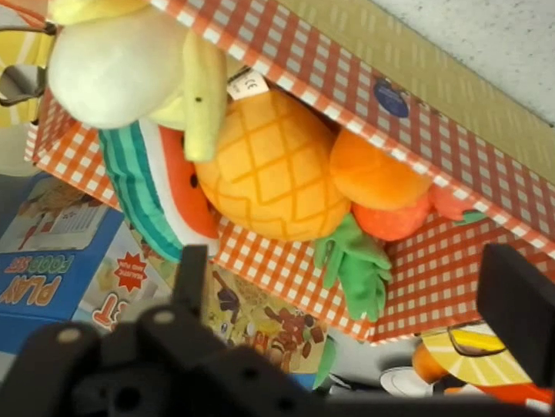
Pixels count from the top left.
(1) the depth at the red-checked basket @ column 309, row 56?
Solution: As far as I can tell, the red-checked basket @ column 309, row 56 is 219 mm from the camera.
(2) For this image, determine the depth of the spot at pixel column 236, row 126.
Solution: As far as I can tell, the spot at pixel column 236, row 126 is 300 mm from the camera.
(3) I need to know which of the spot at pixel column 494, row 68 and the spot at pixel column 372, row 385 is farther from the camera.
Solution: Of the spot at pixel column 494, row 68 and the spot at pixel column 372, row 385, the more remote from the camera is the spot at pixel column 372, row 385.
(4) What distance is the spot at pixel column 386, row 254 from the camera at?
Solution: The distance from the camera to the spot at pixel column 386, row 254 comes out to 399 mm.
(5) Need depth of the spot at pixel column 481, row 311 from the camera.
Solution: The estimated depth of the spot at pixel column 481, row 311 from the camera is 166 mm.
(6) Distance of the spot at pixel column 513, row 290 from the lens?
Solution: The image puts the spot at pixel column 513, row 290 at a depth of 147 mm.
